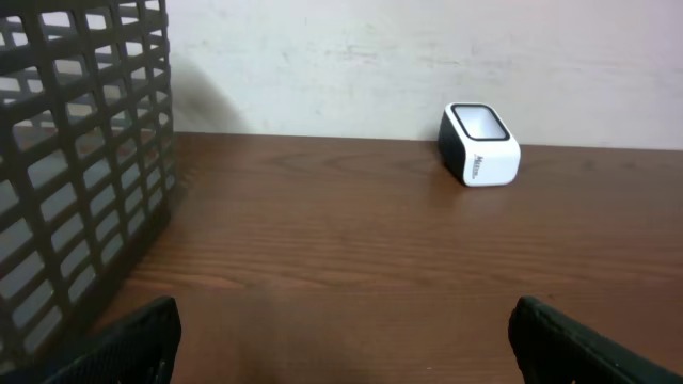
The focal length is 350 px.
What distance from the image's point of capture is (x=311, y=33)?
535 mm

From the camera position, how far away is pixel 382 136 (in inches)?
24.87

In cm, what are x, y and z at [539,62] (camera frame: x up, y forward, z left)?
(22.1, 58.1, -32.9)

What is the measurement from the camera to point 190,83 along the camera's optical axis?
0.562m

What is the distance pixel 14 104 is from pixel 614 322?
18.00 inches

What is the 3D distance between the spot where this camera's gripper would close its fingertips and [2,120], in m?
0.185

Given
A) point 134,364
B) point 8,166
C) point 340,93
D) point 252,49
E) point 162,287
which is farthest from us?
point 340,93

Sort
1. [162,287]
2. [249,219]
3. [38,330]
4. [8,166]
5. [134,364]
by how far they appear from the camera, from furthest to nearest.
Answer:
[249,219]
[162,287]
[38,330]
[8,166]
[134,364]

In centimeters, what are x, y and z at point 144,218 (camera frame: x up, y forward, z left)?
(-2.3, 31.8, 18.5)

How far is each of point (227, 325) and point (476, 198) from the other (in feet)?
1.161

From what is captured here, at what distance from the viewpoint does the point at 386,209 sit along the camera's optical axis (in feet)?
1.442

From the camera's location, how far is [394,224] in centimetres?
41.4

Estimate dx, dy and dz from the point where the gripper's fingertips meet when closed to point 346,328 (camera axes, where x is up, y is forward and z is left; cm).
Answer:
(-7.9, 19.2, -0.2)

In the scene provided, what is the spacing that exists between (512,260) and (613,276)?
4.07 inches

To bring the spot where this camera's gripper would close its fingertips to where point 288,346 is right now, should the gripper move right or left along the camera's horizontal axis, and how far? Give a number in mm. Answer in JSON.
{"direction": "left", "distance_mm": 43}

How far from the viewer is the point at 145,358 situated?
0.268 ft

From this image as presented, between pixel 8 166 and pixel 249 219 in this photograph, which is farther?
pixel 249 219

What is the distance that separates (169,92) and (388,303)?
0.955ft

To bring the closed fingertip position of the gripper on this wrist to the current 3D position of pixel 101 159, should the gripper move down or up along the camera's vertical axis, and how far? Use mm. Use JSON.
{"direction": "up", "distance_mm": 58}

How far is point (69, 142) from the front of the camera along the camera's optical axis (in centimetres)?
20.4

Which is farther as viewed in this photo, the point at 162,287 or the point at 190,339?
the point at 162,287

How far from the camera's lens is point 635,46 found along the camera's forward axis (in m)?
0.579

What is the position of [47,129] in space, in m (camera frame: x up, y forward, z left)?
(0.036, 0.197, 0.171)

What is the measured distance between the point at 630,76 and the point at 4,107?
81.4 centimetres

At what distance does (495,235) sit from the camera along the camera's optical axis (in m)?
0.409

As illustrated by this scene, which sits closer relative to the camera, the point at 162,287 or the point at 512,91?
the point at 162,287

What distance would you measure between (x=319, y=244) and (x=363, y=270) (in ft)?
0.191
